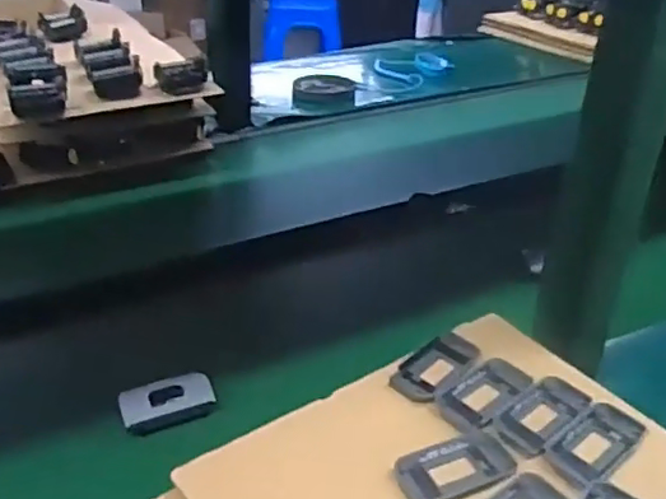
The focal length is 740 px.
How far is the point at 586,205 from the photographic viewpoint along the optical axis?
21.32 inches

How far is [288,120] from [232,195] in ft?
0.484

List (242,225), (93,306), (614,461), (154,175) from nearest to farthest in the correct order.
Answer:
(614,461) < (93,306) < (154,175) < (242,225)

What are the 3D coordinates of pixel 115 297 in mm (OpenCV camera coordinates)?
(-230, 50, 782)

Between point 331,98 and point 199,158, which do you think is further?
point 331,98

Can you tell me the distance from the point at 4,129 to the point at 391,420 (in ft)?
2.229

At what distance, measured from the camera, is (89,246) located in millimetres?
1018

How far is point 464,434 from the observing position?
0.501 meters

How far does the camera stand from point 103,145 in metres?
1.011

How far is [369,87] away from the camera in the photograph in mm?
1353

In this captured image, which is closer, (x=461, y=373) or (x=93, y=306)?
(x=461, y=373)

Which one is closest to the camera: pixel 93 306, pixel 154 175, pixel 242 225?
pixel 93 306

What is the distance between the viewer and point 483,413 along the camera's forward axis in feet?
1.709

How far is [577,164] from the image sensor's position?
0.539 metres

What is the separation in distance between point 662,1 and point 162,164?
762 mm

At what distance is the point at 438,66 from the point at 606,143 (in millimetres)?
926

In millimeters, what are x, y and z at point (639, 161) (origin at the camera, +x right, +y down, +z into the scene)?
(209, -60, 510)

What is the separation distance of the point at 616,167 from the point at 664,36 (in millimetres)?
89

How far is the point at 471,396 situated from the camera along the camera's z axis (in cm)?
53.8

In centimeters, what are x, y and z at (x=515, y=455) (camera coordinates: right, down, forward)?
(11.8, 13.4, 48.8)

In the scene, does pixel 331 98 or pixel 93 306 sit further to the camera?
pixel 331 98

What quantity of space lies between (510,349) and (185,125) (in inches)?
26.15

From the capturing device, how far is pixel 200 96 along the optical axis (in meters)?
1.052
